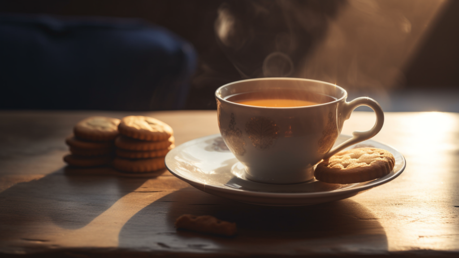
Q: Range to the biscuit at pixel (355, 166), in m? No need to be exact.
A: 0.33 meters.
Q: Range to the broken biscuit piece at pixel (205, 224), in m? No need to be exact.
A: 0.31 meters.
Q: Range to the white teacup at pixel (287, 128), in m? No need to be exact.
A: 0.34 meters.
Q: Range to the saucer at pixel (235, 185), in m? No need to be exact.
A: 0.35 meters.
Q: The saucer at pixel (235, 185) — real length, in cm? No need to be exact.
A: around 15 centimeters
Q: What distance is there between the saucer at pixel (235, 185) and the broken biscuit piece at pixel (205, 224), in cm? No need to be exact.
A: About 5 centimeters.
